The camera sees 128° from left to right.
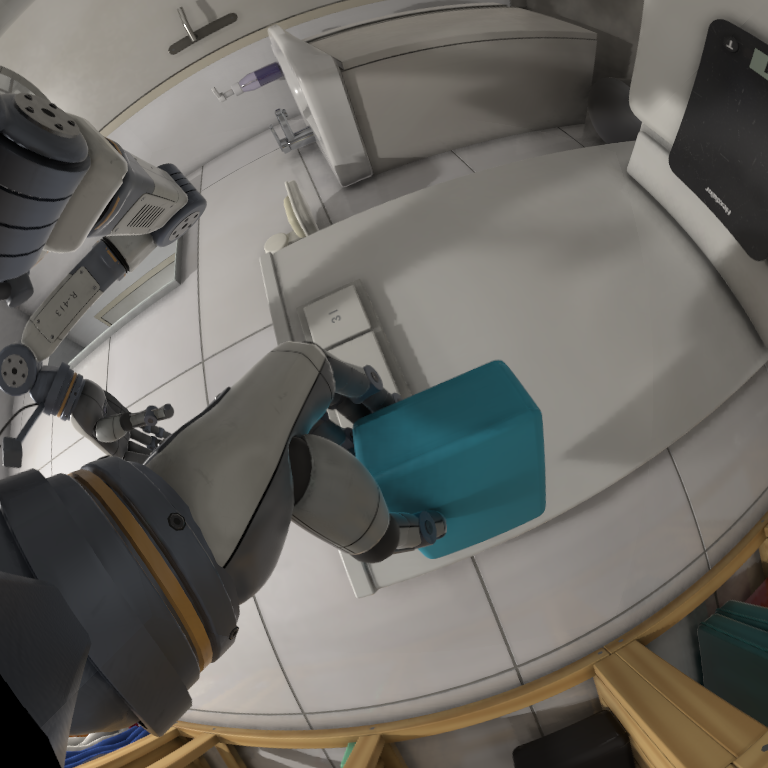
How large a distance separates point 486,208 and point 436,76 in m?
0.329

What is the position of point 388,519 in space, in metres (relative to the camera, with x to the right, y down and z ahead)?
(0.002, 0.048, 0.116)

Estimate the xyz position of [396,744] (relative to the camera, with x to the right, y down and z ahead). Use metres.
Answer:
(0.017, 0.487, 0.278)

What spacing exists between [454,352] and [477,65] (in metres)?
0.576

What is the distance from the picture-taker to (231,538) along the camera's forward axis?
65mm

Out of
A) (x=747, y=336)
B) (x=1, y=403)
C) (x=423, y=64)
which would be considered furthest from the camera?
(x=1, y=403)

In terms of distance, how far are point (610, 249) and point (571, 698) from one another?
1.897 feet

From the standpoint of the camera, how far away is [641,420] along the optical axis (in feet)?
0.892

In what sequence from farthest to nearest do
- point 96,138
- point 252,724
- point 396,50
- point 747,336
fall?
point 396,50, point 252,724, point 747,336, point 96,138

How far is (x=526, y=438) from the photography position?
0.149m

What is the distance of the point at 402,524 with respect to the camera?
5.08 inches

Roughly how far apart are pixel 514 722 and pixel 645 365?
0.468m

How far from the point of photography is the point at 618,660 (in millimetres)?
229

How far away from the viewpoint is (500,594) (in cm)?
33.7

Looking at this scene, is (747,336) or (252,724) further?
(252,724)

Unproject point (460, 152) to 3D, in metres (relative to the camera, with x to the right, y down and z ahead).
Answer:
(0.162, -0.489, 0.598)

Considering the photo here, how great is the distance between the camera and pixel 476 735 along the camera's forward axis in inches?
10.46

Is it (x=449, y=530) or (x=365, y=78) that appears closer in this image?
(x=449, y=530)

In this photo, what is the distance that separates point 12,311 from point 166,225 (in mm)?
1405

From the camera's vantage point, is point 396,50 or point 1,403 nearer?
point 396,50

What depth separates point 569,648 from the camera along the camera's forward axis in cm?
29.0

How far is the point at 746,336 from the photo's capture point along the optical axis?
26.0 centimetres

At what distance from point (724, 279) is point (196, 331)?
2.817ft
